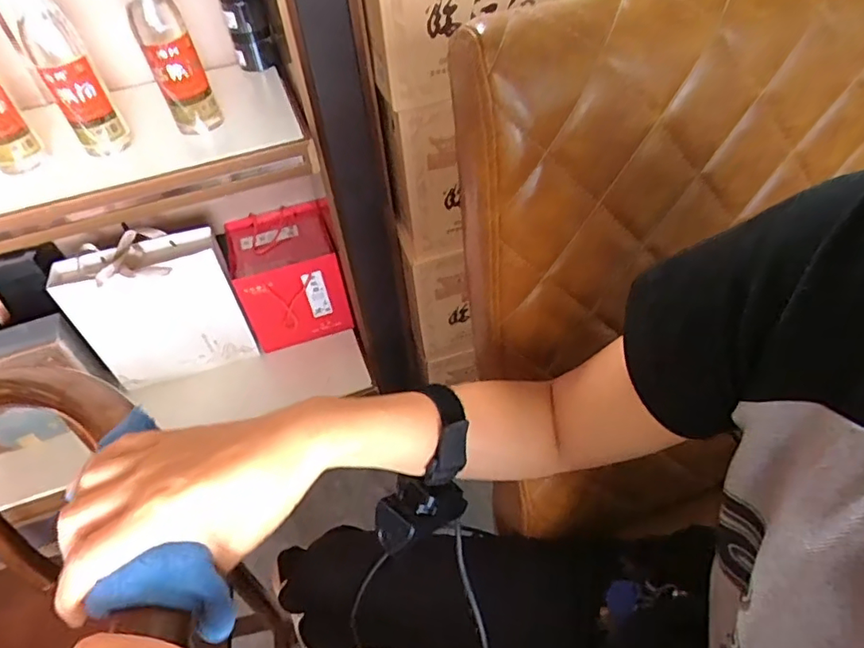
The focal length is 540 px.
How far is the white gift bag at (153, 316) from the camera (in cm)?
110.6
